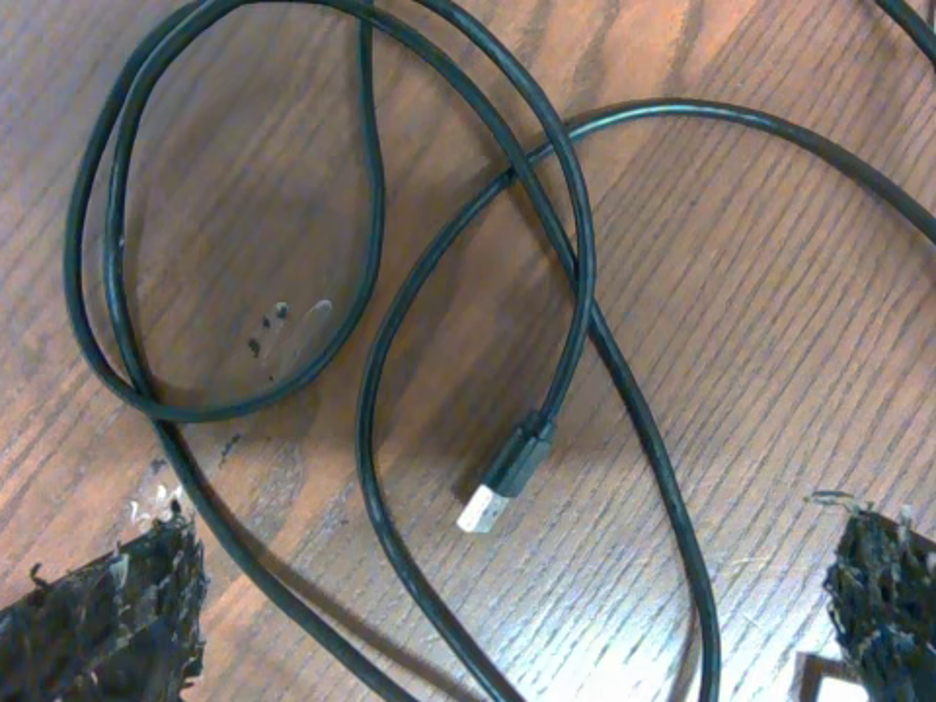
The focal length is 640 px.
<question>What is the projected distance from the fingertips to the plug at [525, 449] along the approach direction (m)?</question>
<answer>0.064 m</answer>
